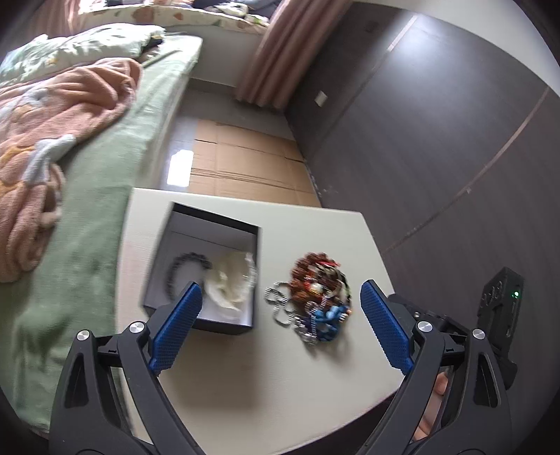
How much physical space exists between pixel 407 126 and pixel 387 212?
1.209ft

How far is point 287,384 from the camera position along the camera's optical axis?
0.670 feet

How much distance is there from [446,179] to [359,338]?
24.21 inches

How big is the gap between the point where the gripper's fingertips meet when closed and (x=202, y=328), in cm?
12.4

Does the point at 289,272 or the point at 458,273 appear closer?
the point at 289,272

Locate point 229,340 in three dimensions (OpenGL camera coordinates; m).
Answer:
(-0.057, -0.130, -0.212)

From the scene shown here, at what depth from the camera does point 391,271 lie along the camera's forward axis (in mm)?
742

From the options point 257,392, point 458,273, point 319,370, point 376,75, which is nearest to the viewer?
point 257,392

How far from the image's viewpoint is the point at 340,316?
254mm

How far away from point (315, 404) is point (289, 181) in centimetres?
108.0

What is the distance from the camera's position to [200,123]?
3.762 feet

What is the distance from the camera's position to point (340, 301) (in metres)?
0.28

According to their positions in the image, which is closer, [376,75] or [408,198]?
[408,198]

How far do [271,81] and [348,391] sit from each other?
1.69 metres

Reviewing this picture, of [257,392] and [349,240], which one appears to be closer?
[257,392]

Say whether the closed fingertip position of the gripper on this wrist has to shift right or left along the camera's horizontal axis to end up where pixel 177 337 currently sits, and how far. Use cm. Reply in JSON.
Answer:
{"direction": "left", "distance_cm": 4.4}

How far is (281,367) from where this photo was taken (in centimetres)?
21.5

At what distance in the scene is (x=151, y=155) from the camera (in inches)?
15.57

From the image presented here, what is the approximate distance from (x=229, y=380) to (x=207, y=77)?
180.4 cm

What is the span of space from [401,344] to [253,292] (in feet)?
0.52

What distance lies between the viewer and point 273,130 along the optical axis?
4.731 ft

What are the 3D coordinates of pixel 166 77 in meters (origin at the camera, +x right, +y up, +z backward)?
(-0.356, 0.457, -0.482)

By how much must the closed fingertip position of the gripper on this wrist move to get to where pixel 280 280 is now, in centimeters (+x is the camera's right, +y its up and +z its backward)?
(0.0, -4.2, -15.6)

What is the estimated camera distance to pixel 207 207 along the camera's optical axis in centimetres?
30.0

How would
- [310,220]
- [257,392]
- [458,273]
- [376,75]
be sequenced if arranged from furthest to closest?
[376,75] → [458,273] → [310,220] → [257,392]

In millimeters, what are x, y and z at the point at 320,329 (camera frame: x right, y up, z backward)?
(52, -137, -252)

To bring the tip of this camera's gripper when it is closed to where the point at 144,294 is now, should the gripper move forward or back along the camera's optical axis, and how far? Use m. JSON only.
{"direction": "forward", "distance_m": 0.019}
